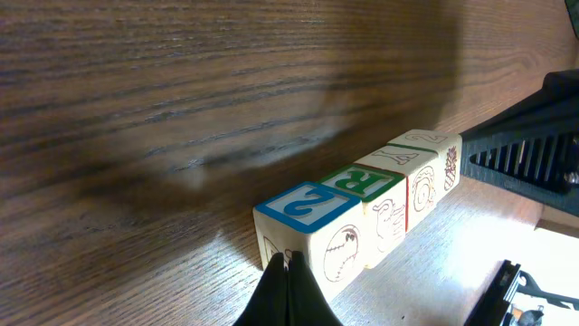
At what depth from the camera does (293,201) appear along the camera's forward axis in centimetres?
11.0

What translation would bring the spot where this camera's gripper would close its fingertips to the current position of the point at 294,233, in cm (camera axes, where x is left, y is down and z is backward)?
(-0.2, -1.1, 0.1)

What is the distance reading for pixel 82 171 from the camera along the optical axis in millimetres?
73

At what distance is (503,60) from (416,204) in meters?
0.238

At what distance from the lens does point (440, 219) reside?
0.797 ft

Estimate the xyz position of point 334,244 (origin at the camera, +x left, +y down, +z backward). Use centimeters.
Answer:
(-1.5, 2.7, -9.8)

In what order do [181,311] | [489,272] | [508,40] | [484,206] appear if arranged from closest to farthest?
[181,311], [508,40], [484,206], [489,272]

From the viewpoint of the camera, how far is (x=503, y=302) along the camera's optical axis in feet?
1.390

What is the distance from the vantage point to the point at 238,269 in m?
0.111

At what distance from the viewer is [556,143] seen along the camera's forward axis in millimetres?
160

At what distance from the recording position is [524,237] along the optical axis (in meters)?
0.560

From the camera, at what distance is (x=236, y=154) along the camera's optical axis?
102 mm

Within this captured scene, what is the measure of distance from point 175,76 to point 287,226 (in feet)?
0.187

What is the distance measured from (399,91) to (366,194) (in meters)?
0.080

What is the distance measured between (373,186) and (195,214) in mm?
69

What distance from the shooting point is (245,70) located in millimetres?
98

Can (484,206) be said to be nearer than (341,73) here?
No

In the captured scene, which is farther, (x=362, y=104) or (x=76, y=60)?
(x=362, y=104)

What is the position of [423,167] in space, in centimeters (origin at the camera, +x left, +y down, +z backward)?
(-6.1, 0.2, -13.4)

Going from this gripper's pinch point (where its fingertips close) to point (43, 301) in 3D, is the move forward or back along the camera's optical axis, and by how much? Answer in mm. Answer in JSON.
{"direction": "back", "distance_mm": 23}

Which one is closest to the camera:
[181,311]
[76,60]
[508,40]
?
[76,60]

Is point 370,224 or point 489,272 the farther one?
point 489,272

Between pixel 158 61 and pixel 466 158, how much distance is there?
0.170m

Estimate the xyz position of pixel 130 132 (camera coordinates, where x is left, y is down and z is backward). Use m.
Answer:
(0.043, -0.008, -0.079)

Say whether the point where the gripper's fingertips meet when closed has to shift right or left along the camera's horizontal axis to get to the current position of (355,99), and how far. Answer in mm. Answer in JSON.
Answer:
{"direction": "right", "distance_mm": 32}

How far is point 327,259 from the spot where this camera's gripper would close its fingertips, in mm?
13
